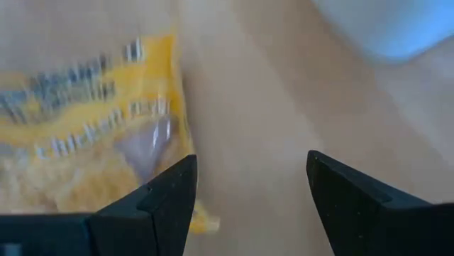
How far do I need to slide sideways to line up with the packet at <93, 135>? left 9.9 cm
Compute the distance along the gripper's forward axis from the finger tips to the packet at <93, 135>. 4.5 cm
